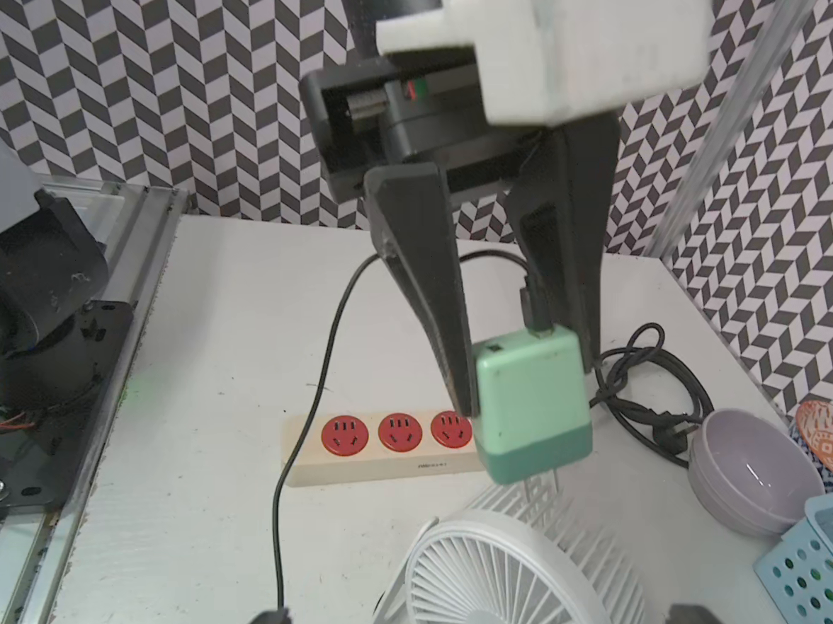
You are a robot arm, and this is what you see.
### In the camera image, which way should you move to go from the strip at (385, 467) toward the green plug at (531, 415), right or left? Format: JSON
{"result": "right"}

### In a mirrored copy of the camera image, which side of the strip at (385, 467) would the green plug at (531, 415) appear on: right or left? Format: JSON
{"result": "left"}

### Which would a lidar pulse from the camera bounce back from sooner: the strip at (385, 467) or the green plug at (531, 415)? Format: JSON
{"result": "the green plug"}

